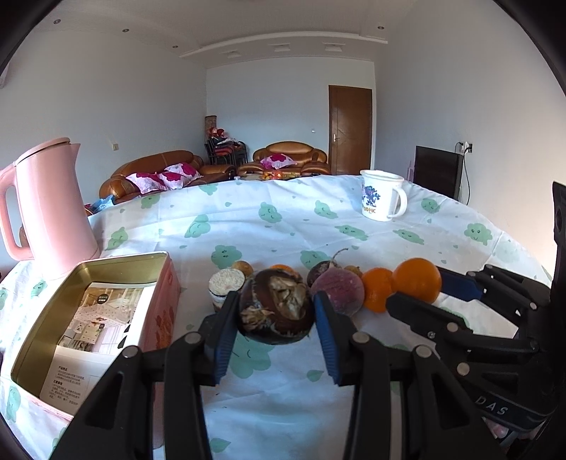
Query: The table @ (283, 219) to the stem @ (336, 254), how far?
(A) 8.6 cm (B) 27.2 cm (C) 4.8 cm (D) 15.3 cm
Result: D
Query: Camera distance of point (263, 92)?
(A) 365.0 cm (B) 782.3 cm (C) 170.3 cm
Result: A
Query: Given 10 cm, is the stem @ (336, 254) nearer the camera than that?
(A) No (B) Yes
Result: A
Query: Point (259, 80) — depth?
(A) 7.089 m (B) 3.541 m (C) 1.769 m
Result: B
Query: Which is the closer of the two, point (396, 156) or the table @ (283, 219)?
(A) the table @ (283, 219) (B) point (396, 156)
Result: A
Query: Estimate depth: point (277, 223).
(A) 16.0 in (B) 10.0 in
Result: A
